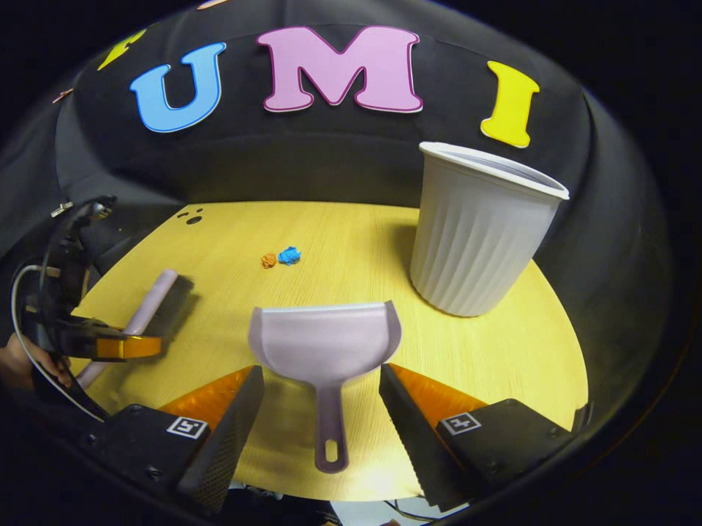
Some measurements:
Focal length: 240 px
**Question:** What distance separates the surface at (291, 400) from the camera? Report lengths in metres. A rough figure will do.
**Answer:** 0.23 meters

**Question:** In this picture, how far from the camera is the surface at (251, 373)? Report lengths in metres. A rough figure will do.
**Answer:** 0.12 meters

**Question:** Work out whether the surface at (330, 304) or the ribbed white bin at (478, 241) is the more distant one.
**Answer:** the surface at (330, 304)

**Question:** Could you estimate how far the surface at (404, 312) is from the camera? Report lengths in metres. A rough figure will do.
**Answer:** 0.36 meters

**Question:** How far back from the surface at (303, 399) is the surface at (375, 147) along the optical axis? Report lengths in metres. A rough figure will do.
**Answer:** 0.33 meters

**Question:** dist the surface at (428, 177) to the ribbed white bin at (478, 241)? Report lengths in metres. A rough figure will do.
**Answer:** 0.12 meters

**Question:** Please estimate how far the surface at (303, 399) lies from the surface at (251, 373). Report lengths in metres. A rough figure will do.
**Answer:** 0.16 meters

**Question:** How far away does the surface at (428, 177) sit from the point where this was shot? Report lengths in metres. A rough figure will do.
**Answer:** 0.30 meters

